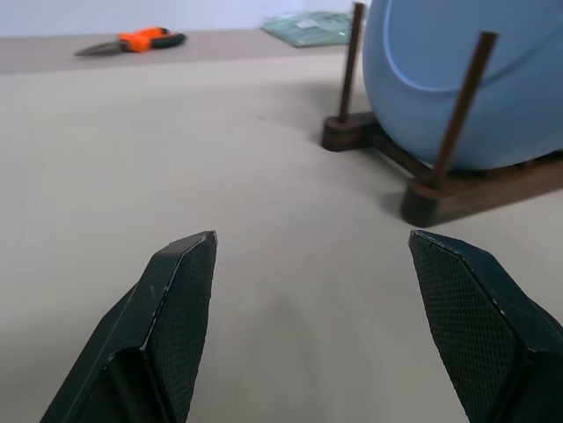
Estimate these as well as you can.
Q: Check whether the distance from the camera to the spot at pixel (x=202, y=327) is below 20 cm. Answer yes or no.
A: yes
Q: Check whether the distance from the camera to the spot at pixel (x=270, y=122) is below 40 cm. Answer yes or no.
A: yes
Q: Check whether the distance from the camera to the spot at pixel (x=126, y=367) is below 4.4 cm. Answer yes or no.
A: no
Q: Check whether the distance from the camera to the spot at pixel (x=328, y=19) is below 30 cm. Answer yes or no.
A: no
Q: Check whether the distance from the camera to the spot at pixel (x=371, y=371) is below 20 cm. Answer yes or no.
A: yes
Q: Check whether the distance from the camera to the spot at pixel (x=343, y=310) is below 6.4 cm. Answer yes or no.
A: no
